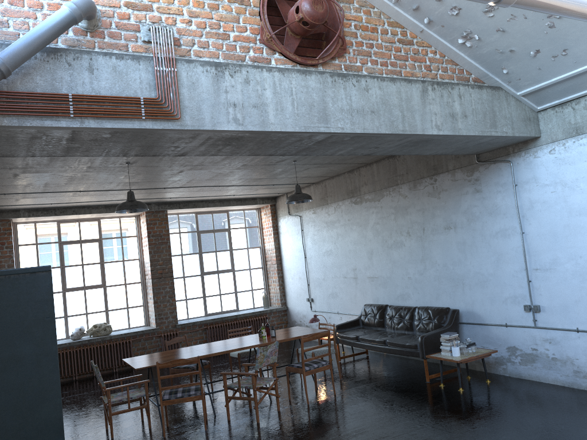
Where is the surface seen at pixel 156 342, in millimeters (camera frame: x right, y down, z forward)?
(-3330, 2981, 12382)

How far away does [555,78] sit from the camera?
6.29 metres

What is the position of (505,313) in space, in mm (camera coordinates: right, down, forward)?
(3212, 1412, 7708)

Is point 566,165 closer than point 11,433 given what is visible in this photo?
No

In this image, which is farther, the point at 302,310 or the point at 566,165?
the point at 302,310

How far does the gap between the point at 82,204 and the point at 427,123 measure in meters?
8.56

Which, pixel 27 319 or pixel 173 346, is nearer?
pixel 27 319

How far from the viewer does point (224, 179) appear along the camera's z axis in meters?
10.4

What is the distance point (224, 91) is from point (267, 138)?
71cm

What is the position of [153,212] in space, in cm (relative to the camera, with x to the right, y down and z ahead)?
(-349, -19, 1272)

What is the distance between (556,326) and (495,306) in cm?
101

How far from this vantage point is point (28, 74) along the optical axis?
405cm

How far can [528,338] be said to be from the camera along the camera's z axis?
7.37 metres

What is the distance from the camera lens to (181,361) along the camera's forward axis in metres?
6.78

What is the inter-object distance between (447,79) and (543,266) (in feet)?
9.67

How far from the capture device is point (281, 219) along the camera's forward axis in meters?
14.1

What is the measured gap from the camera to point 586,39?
18.3 feet

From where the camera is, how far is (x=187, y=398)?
268 inches

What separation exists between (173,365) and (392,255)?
16.1 feet

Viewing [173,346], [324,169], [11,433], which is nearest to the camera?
[11,433]

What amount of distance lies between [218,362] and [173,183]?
420cm

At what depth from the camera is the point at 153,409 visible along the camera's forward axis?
8099 millimetres

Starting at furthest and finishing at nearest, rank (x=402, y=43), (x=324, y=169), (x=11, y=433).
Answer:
(x=324, y=169) > (x=402, y=43) > (x=11, y=433)
